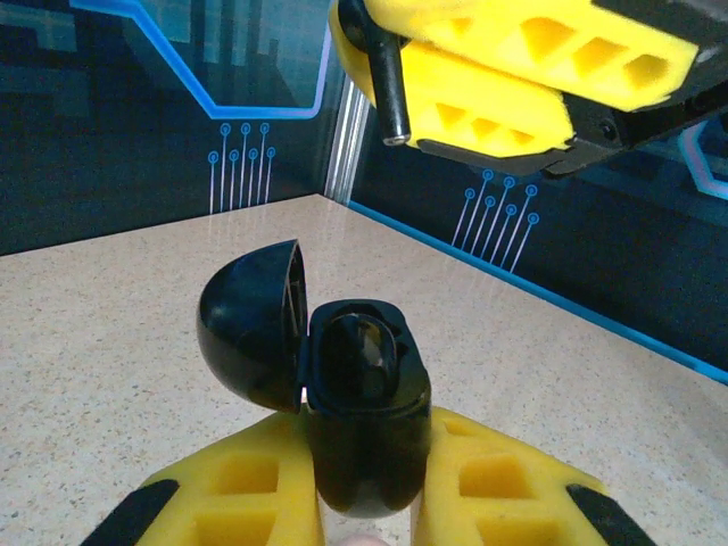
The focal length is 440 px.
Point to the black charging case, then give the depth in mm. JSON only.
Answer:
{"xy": [364, 398], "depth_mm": 64}

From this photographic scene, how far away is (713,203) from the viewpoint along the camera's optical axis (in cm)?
54.6

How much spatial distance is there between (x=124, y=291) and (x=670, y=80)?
1.584 feet

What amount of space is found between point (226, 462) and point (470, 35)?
0.08 metres

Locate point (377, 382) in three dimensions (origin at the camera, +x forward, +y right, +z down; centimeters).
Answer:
(6.4, 0.2, 1.6)

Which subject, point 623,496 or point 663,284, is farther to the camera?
point 663,284

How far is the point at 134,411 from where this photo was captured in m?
0.33

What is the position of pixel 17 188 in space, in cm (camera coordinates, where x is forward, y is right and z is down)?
(45.0, -35.6, -8.6)

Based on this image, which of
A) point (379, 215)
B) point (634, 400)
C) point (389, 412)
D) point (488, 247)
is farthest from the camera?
point (379, 215)

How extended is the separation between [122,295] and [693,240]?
687mm

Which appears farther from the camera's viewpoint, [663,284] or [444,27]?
[663,284]

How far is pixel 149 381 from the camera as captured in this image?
356mm

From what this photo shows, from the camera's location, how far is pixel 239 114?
63.3 cm

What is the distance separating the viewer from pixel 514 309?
0.60 meters

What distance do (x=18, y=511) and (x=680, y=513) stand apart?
463mm

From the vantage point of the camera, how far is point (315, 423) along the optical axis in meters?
0.07

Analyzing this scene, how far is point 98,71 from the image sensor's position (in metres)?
0.47

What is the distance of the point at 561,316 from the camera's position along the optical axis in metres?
0.61
